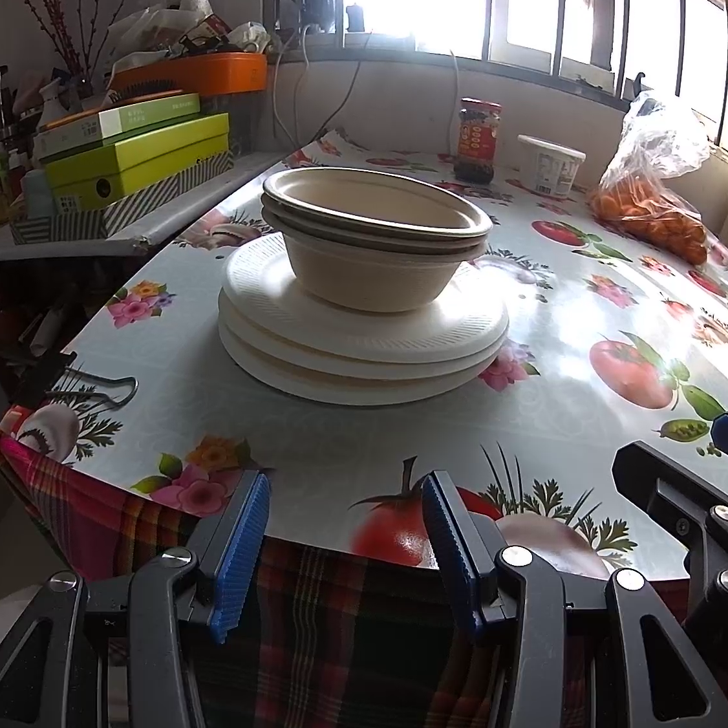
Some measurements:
The estimate for the length of the beige bowl near (x=350, y=277) is 85 mm.
The distance between the camera and the sauce jar comes out to 470 mm.
The depth of the beige bowl near (x=350, y=277) is 191 mm.
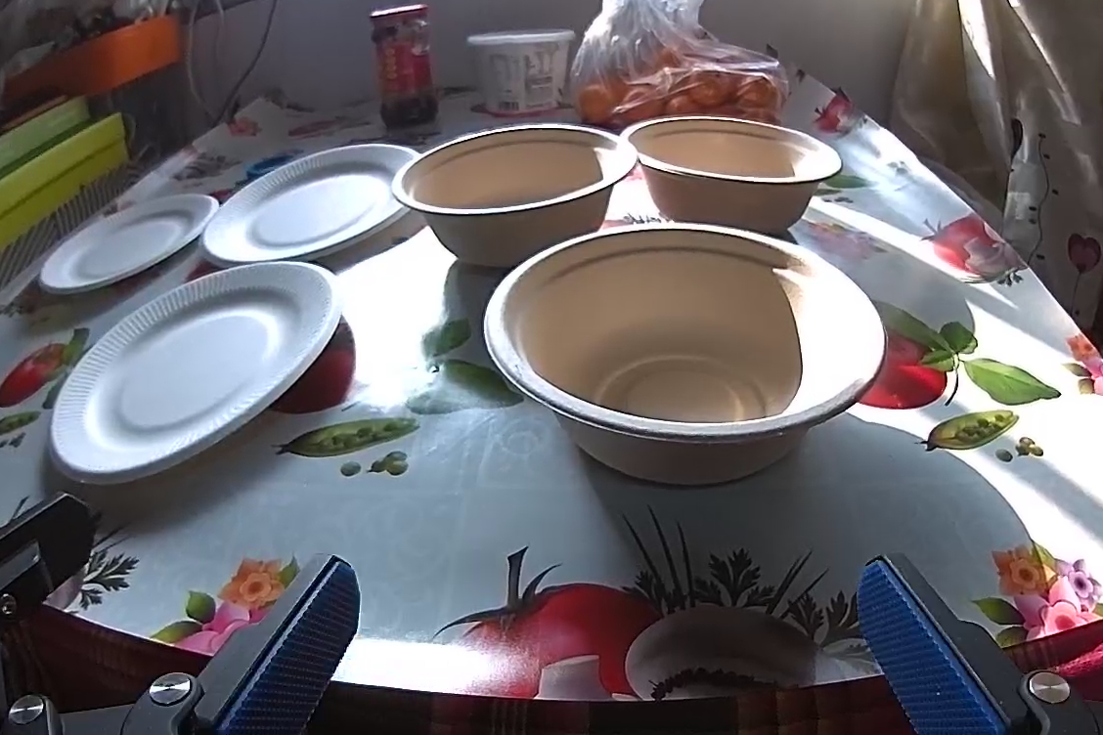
The distance between the camera and the sauce jar comes out to 528 mm.
The depth of the beige bowl near (x=683, y=354) is 250 mm.
